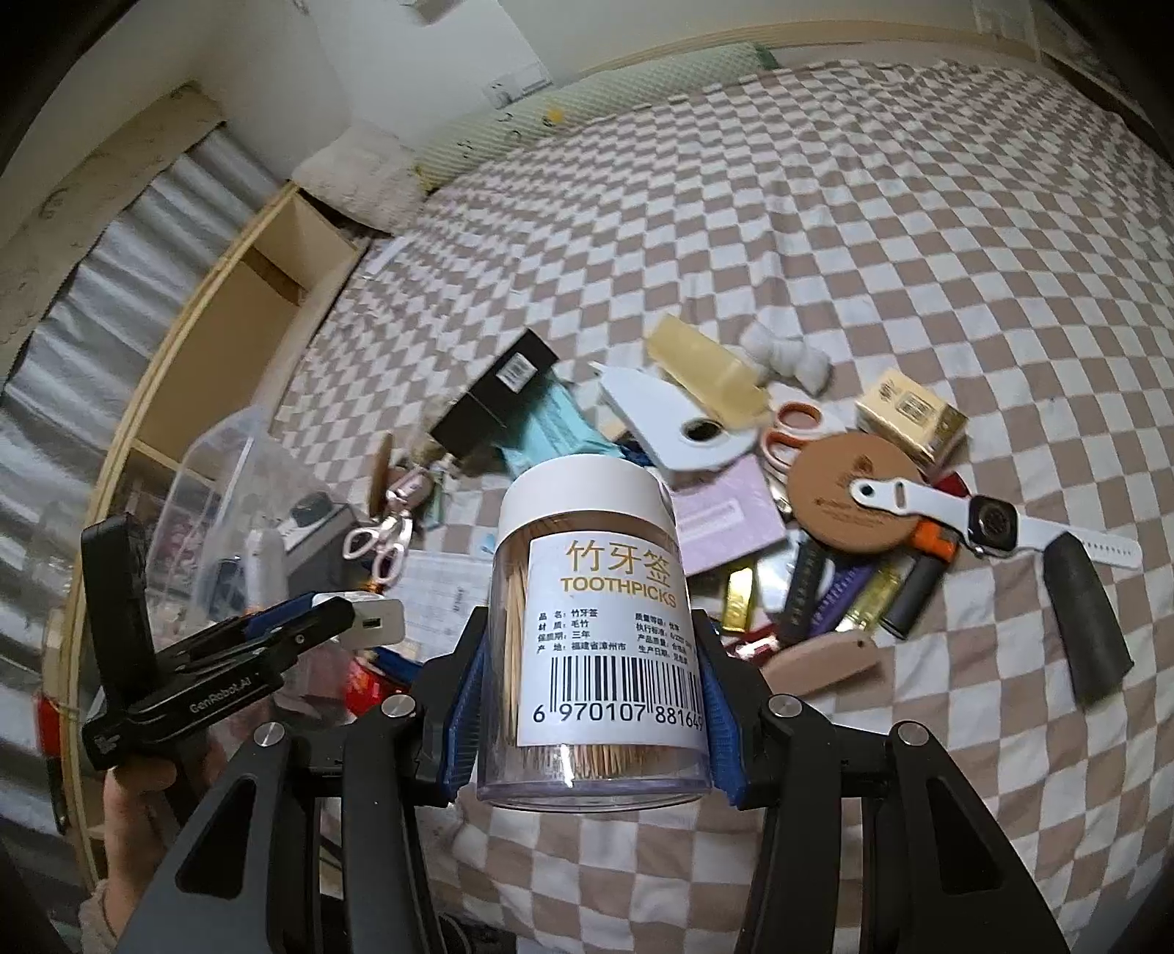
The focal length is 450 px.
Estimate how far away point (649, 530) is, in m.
0.107
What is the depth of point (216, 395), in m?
0.775
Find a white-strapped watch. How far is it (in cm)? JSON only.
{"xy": [972, 514], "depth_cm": 21.5}
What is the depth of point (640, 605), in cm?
9.2
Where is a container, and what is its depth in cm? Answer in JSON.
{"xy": [593, 710], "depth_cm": 7.7}
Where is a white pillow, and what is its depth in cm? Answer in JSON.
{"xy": [365, 173], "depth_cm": 75.0}
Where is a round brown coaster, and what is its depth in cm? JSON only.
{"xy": [825, 468], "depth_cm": 26.6}
